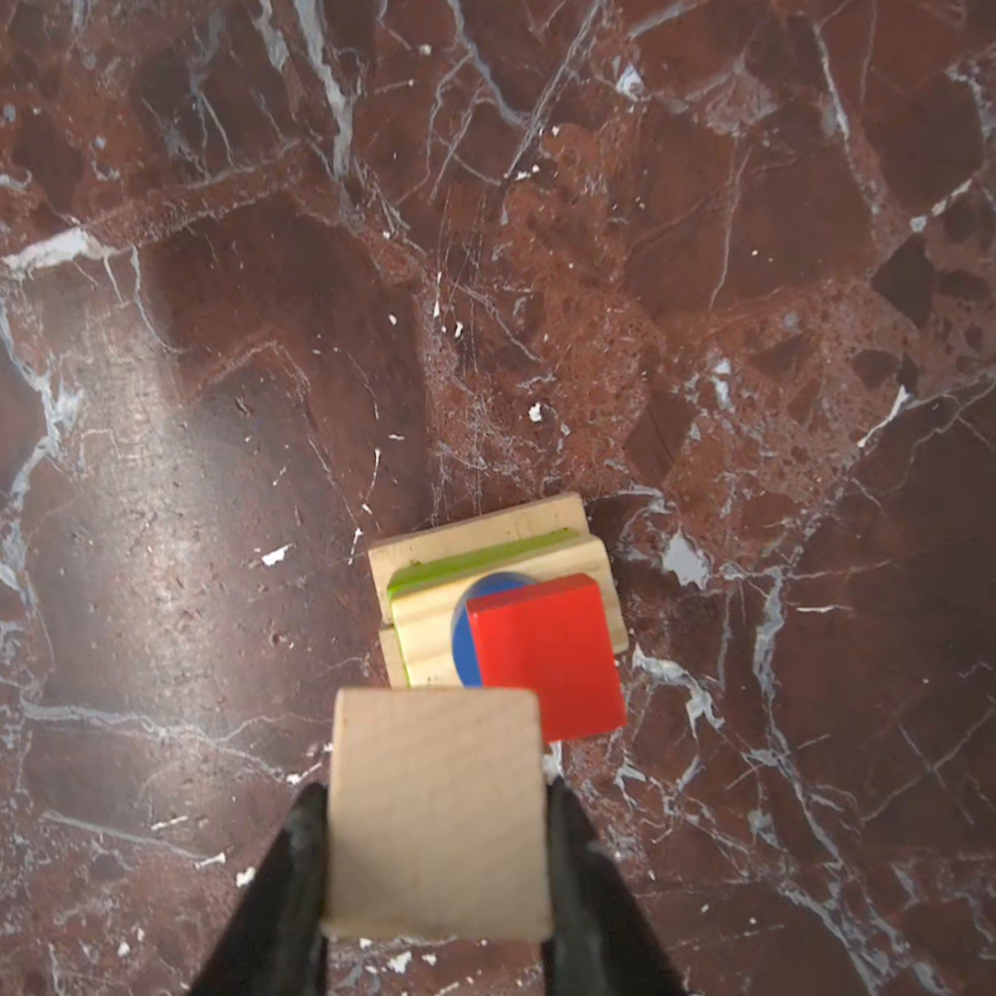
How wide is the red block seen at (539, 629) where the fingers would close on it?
0.029 m
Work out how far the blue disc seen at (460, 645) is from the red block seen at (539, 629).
0.024 m
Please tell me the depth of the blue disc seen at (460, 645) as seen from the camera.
0.153 m
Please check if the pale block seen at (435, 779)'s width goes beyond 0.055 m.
no
